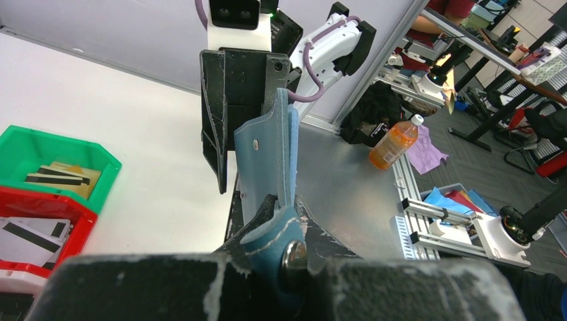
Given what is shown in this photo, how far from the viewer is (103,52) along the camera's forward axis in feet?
2.75

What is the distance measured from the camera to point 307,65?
1.491 ft

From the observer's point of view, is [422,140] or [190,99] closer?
[190,99]

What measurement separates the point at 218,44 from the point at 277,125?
155 millimetres

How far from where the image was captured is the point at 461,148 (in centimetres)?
323.0

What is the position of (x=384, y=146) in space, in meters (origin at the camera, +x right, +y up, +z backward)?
(0.299, 0.047, -0.895)

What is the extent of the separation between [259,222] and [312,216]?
2.097 feet

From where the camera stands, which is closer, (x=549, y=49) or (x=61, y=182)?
(x=61, y=182)

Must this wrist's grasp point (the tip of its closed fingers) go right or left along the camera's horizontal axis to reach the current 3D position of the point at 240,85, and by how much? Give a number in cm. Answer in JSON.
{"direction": "left", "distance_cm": 4.2}

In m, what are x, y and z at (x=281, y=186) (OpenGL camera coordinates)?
(-0.003, -0.011, -0.132)

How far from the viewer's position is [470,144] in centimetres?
339.2

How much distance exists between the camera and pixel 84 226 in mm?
486

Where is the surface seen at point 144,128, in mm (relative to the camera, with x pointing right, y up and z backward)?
(-351, 81, -705)

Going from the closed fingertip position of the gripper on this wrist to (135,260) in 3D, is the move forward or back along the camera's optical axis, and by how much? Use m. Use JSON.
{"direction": "back", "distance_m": 0.115}

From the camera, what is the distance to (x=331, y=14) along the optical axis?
0.53 m

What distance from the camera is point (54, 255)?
45.8 centimetres

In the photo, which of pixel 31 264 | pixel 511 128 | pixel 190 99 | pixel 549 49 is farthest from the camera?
pixel 511 128

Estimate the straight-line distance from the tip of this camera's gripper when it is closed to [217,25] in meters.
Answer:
0.18

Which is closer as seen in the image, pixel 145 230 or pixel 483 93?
pixel 145 230

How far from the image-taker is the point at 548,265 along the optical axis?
2522 mm

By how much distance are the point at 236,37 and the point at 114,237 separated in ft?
1.50

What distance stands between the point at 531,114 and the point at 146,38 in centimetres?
434.1

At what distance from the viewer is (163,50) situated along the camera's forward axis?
0.83 m

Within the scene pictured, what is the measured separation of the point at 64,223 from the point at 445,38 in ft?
3.66

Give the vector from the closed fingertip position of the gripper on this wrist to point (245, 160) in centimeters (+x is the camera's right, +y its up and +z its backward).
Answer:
(-2.5, 1.9, -3.2)

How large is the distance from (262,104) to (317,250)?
211 mm

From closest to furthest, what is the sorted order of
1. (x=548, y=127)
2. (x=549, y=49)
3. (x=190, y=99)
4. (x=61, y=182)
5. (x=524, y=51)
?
(x=61, y=182) < (x=190, y=99) < (x=549, y=49) < (x=524, y=51) < (x=548, y=127)
